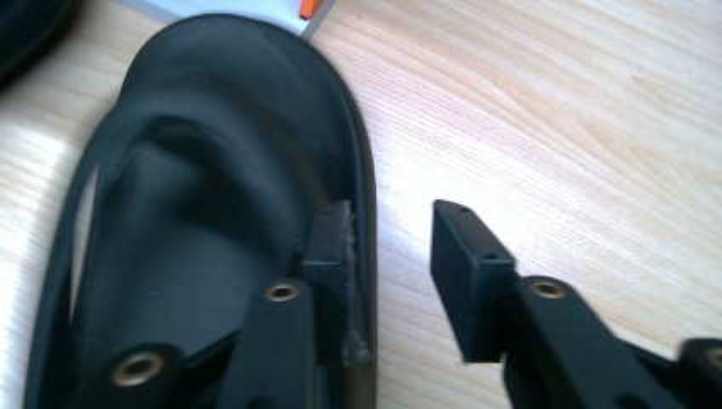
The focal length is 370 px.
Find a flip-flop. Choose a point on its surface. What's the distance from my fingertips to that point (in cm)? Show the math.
Where the fingertips would meet: pixel (389, 225), depth ≈ 11.2 cm
Flip-flop: pixel (222, 186), depth ≈ 16.5 cm
Ahead = object depth - fingertip depth = 16.5 - 11.2 = 5.3 cm
Right of the fingertips ≈ -7.0 cm
Down from the fingertips ≈ -1.4 cm
Distance = sqrt(ahead^2 + right^2 + down^2) = sqrt(5.3^2 + (-7.0)^2 + (-1.4)^2) = 8.9 cm
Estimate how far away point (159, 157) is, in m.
0.165
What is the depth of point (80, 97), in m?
0.179
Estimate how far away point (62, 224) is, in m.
0.152
